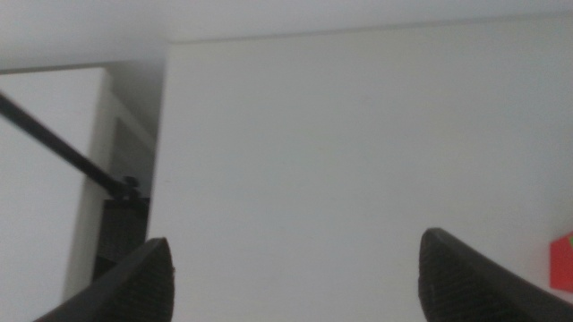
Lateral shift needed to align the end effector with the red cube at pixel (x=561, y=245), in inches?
Laterally, the red cube at pixel (x=561, y=245) lies away from the gripper tips by 11.3 inches to the right.

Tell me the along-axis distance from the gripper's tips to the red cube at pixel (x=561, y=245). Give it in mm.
Ignoring sideways offset, the red cube at pixel (x=561, y=245) is ahead of the fingertips along the gripper's axis by 268 millimetres.

